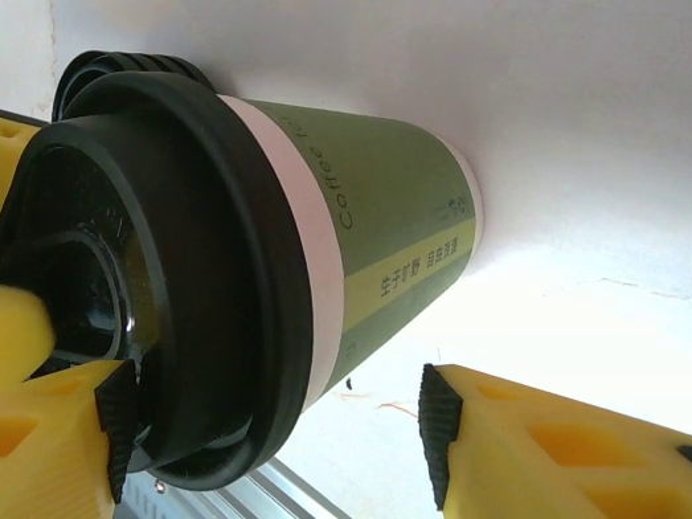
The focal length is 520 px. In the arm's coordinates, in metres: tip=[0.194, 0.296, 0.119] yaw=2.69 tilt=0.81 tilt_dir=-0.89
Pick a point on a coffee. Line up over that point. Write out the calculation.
Coffee: pixel (289, 241)
Where the gripper would land: (280, 387)
Gap right in the image ≈ 0.003 m
Gap up in the image ≈ 0.028 m
Image right, in the arm's axes = (cos(yaw), sin(yaw)) = (cos(2.69), sin(2.69)) = (-0.900, 0.436)
Image up, in the arm's axes = (-sin(yaw), cos(yaw)) = (-0.436, -0.900)
Move = gap right · image right + gap up · image up = 0.003 · (-0.900, 0.436) + 0.028 · (-0.436, -0.900) = (-0.015, -0.024) m
New position = tip + move = (0.194, 0.296) + (-0.015, -0.024) = (0.179, 0.272) m
Length of the move = √((-0.015)² + (-0.024)²) = 0.028 m
Lined up already (within 0.02 m)? 0.028 ≥ 0.02, so no
